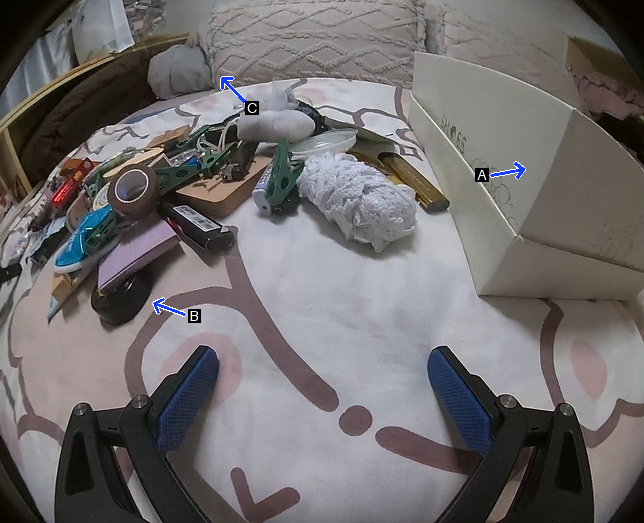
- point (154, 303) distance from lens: 12.5 cm
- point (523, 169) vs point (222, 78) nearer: Point (523, 169)
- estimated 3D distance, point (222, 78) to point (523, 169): 80.9 cm
